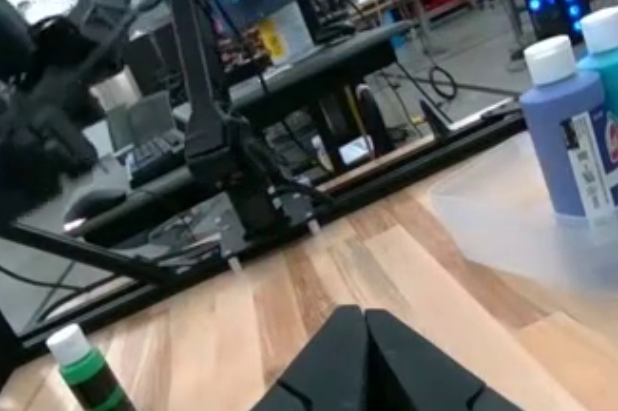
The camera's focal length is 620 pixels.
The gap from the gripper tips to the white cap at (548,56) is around 32.0 cm.
